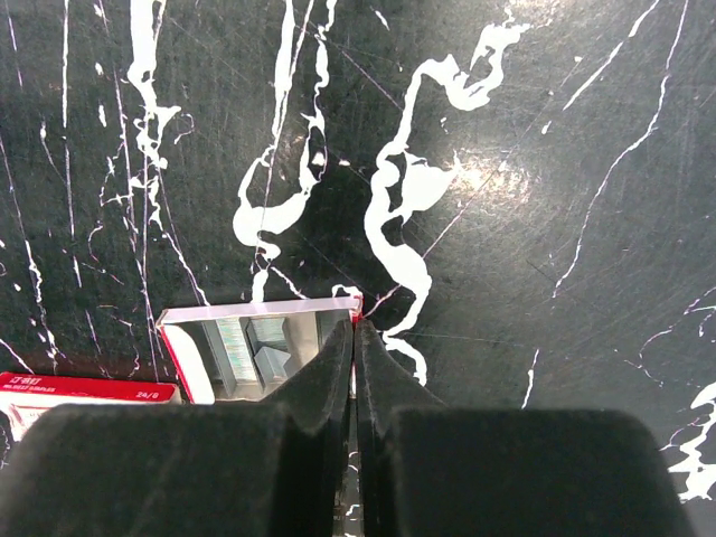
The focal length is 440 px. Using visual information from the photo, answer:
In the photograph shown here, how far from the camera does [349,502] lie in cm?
10.0

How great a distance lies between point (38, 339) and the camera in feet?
0.534

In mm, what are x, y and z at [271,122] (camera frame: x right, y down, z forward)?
(-24, -41, 118)

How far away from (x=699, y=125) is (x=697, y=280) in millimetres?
51

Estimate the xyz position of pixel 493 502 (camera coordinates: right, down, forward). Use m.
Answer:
(0.009, 0.016, 0.029)

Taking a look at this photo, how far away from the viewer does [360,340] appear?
122mm

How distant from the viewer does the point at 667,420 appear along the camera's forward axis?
0.563ft

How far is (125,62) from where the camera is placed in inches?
4.39

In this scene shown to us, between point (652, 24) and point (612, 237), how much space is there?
2.24 inches

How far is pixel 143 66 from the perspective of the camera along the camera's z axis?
112 mm

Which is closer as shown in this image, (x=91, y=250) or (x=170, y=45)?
(x=170, y=45)

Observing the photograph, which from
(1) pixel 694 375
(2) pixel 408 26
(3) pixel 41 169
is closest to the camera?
(2) pixel 408 26

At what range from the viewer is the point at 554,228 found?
13.1 cm

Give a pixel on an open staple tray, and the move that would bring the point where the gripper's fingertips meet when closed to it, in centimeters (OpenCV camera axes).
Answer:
[252, 348], offset (-3.7, 0.7, 0.9)

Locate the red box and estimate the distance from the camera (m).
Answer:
(78,389), 0.165 m

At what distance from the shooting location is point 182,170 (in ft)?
0.414

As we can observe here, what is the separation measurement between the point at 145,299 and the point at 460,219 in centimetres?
10.9

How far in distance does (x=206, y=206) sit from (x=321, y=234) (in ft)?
0.117

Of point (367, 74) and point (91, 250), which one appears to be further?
point (91, 250)
